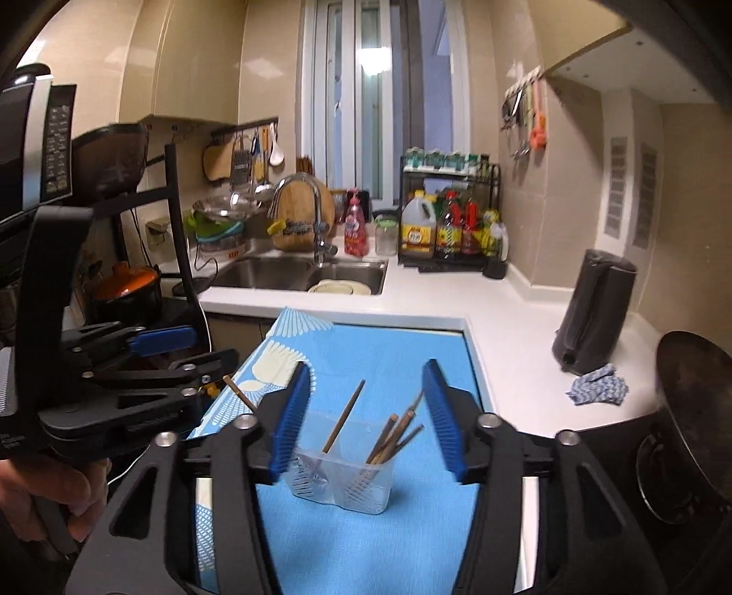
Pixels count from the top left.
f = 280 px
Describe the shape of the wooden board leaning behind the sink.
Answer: Round
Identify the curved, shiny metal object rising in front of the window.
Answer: It is a kitchen sink faucet.
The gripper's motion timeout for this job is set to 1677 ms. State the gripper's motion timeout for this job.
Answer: 1677 ms
Give an estimate of the distance between the spot at pixel (247, 235) and the spot at pixel (240, 268). Measure in meters.
Answer: Around 0.243 m.
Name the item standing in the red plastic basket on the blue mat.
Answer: The basket is clear, not red; it holds thin wooden-handled utensils.
